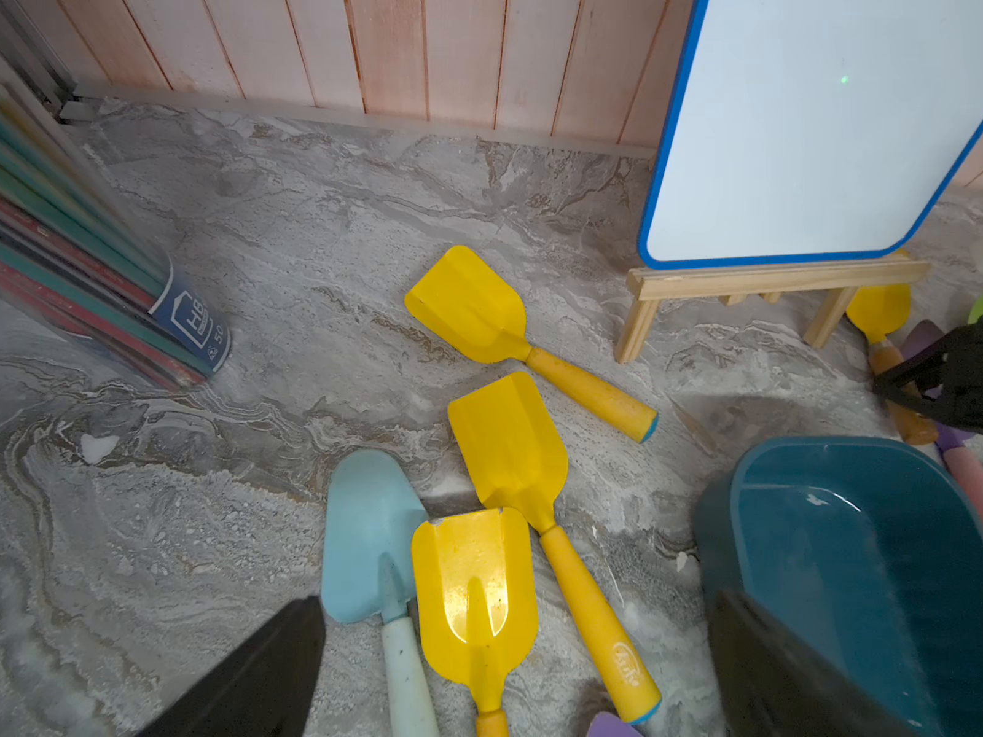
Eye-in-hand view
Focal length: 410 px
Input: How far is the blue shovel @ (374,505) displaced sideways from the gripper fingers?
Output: Best guess: 0.088 m to the left.
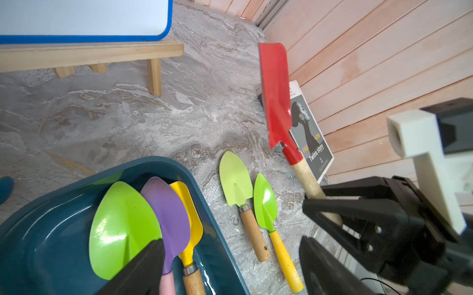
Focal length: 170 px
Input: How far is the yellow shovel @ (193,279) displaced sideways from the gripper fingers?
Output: Best guess: 0.050 m to the left.
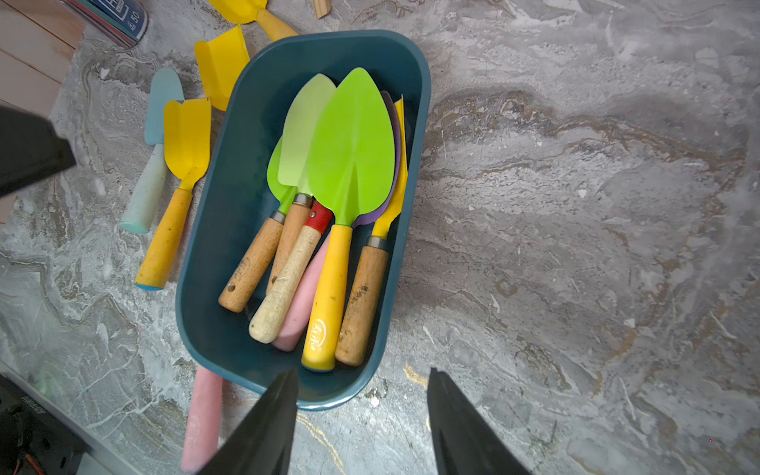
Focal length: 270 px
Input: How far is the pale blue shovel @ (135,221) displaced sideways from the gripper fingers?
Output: Best guess: 0.241 m to the left.
